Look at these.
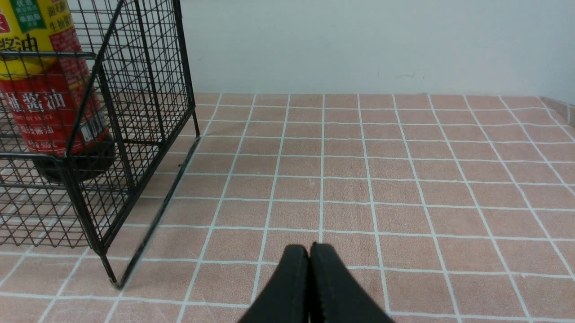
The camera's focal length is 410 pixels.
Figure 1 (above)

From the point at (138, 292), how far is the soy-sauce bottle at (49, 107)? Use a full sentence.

The point at (138, 292) and the soy-sauce bottle at (49, 107) are 16.3 cm apart.

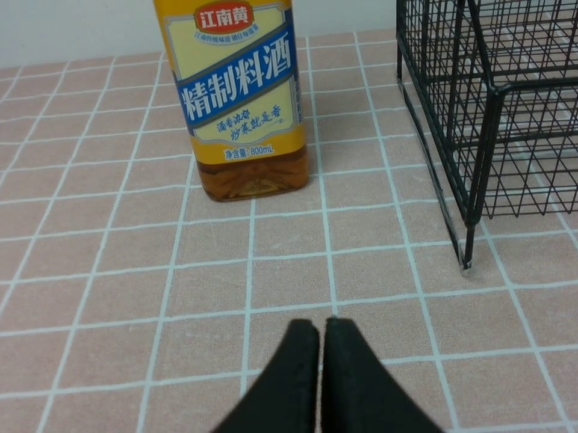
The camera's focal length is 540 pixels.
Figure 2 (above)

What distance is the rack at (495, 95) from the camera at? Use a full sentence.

The estimated depth of the rack at (495, 95) from the camera is 23.1 cm.

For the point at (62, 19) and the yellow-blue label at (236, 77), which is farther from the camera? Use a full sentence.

In this photo, of the point at (62, 19) and the yellow-blue label at (236, 77), the more distant one is the point at (62, 19).

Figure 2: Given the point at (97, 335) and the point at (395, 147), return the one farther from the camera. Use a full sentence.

Of the point at (97, 335) and the point at (395, 147), the camera is farther from the point at (395, 147).

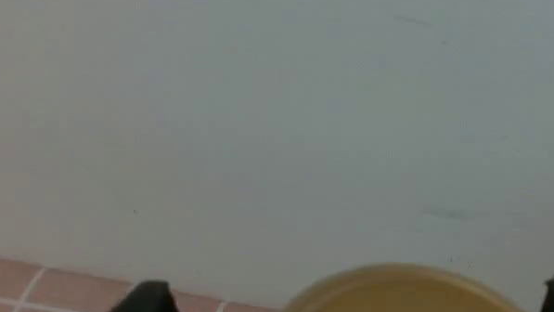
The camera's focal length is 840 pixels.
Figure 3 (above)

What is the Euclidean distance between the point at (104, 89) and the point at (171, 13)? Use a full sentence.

The 3D distance between the point at (104, 89) and the point at (171, 13) comes to 5.6 cm.

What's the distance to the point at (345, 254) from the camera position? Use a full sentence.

The estimated depth of the point at (345, 254) from the camera is 40.5 cm.

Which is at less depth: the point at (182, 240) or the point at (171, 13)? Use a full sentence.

Weighing the point at (182, 240) against the point at (171, 13) for camera distance, the nearer is the point at (171, 13).

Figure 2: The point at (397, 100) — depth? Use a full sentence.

Measured from the camera, the point at (397, 100) is 46.2 cm away.

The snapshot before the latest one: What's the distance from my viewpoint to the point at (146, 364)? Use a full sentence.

Looking through the camera, the point at (146, 364) is about 28.4 cm away.

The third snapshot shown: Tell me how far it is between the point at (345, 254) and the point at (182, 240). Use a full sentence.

The distance of the point at (345, 254) from the point at (182, 240) is about 8.4 cm.

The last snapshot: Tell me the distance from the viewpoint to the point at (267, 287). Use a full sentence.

Relative to the camera, the point at (267, 287) sits at a depth of 43.5 cm.

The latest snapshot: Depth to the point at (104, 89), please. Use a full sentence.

By my estimate, the point at (104, 89) is 37.7 cm from the camera.

